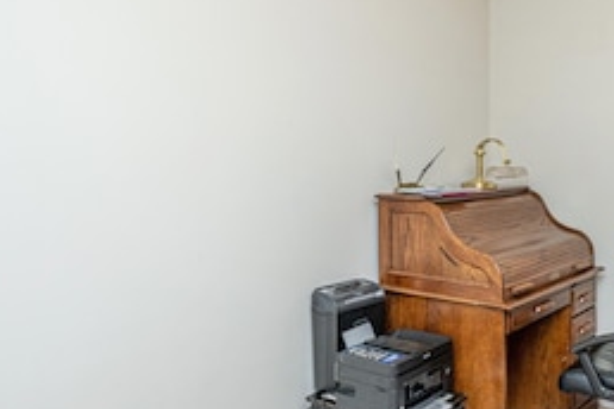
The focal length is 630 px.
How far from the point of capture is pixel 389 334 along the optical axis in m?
2.64

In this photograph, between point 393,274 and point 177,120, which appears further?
point 393,274

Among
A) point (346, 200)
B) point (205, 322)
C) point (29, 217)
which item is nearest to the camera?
point (29, 217)

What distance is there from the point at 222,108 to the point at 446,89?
4.44ft

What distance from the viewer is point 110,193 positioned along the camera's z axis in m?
2.07

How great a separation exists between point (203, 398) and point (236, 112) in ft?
3.22

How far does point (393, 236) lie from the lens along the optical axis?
2.75 m

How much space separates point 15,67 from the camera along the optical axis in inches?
74.1

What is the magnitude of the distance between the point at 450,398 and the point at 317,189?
0.98m

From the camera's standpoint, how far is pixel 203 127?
89.3 inches

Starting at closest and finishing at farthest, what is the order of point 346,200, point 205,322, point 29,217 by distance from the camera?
point 29,217
point 205,322
point 346,200

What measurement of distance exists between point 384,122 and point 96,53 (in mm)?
1270

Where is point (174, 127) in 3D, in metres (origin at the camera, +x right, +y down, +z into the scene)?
(-0.39, -0.25, 2.20)

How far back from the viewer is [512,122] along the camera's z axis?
3.38 m

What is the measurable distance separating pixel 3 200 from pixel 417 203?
143 centimetres

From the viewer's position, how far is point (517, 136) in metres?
3.37

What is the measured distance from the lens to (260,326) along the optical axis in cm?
244

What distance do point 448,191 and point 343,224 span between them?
19.8 inches

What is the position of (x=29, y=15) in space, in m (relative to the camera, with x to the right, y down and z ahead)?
(-0.70, -0.51, 1.90)

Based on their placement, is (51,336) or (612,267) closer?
(51,336)

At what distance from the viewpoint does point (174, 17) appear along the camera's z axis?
2185mm

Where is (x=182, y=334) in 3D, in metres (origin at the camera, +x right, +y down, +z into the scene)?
(-0.37, 0.42, 2.23)

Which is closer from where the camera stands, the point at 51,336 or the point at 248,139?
the point at 51,336
